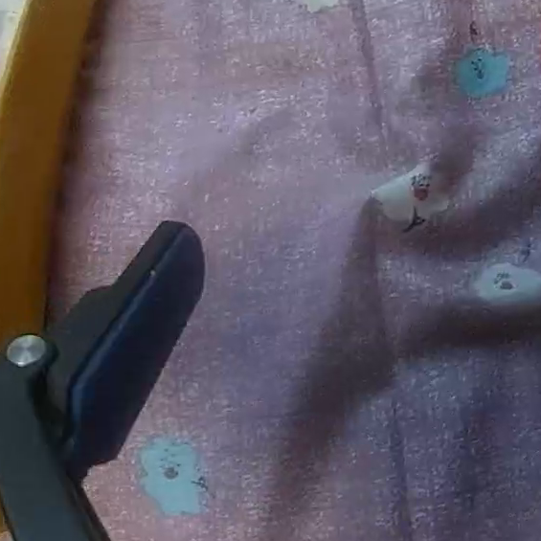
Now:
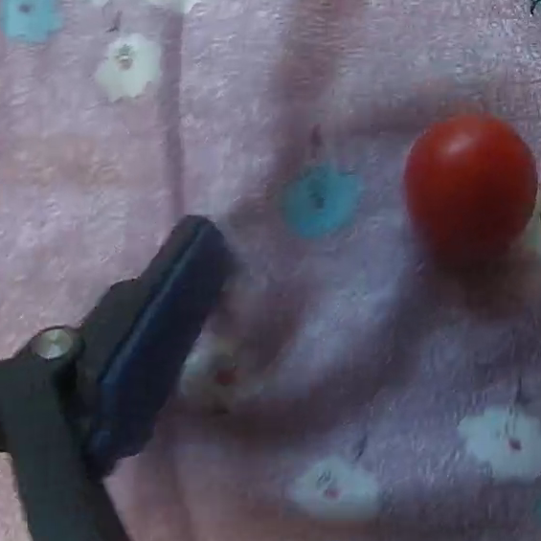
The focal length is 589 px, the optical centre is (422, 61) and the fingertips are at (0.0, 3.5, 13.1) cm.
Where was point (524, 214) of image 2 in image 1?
out of view
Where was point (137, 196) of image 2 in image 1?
[336, 79]
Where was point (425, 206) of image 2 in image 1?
out of view
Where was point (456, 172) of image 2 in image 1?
out of view
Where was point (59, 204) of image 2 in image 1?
[269, 93]
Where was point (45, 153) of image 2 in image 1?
[257, 55]
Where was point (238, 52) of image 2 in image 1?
out of view
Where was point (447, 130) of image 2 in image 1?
out of view
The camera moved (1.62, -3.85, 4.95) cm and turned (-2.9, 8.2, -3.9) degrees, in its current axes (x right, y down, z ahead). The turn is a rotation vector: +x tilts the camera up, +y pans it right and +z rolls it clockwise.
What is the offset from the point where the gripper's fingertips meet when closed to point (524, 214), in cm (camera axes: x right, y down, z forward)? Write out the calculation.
Same point in image 1: out of view, so can't triangulate
Estimated depth ≈ 12.3 cm
Right of the camera = (x - centre x) × depth / focal length = (524 - 422) × 12.3 / 589 = 2.1 cm
Down from the camera = (y - centre y) × depth / focal length = (214 - 61) × 12.3 / 589 = 3.2 cm
Offset = (right, down, depth) - fingertips = (2.1, 3.2, 12.3) - (0.0, 3.5, 13.1) = (2.1, -0.3, -0.8) cm
Between the fingers? maybe
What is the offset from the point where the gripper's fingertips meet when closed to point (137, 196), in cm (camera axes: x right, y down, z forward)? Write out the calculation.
Same point in image 1: (336, 79)
Lens distortion: too large to triangulate
Estimated depth ≈ 12.6 cm
Right of the camera ≈ -6.8 cm
Down from the camera ≈ 3.2 cm
Offset = (right, down, depth) - fingertips = (-6.8, 3.2, 12.6) - (0.0, 3.5, 13.1) = (-6.8, -0.3, -0.5) cm
Between the fingers? no
